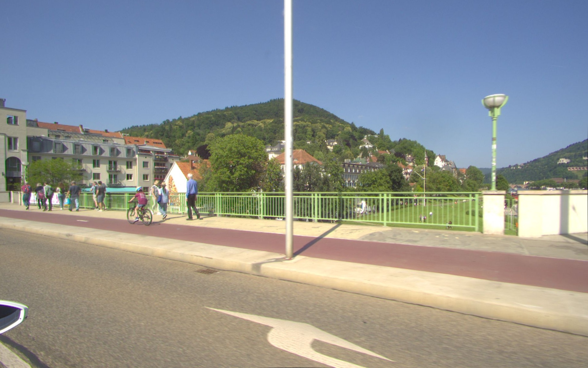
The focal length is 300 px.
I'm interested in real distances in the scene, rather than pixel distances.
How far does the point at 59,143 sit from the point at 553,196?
71883 mm

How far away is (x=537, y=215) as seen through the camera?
23.8 feet

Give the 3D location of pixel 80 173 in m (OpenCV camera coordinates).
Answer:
(-38.37, -2.86, 53.81)

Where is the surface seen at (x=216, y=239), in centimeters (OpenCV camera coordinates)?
(-204, 126, 782)

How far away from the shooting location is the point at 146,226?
1045 centimetres

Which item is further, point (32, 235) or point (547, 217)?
point (32, 235)

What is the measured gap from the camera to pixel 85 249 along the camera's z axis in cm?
778

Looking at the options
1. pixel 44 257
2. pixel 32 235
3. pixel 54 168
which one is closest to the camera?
pixel 44 257

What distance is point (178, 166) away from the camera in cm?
6338

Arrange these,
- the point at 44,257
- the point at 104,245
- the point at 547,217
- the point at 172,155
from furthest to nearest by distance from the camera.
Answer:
the point at 172,155 > the point at 104,245 > the point at 547,217 > the point at 44,257

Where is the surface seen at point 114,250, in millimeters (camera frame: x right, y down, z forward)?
(-4563, 1476, 7608)

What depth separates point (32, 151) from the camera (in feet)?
176

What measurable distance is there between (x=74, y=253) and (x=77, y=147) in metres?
71.5

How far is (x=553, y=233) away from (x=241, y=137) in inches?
1515

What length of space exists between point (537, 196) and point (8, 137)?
6978 cm

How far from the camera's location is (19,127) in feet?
170

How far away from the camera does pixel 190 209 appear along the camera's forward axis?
12254mm

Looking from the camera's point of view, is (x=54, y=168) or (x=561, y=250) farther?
(x=54, y=168)

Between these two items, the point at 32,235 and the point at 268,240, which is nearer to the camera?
the point at 268,240

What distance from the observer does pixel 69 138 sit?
237 ft

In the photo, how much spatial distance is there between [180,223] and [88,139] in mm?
80378

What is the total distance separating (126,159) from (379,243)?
70.8m

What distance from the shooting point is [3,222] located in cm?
1266
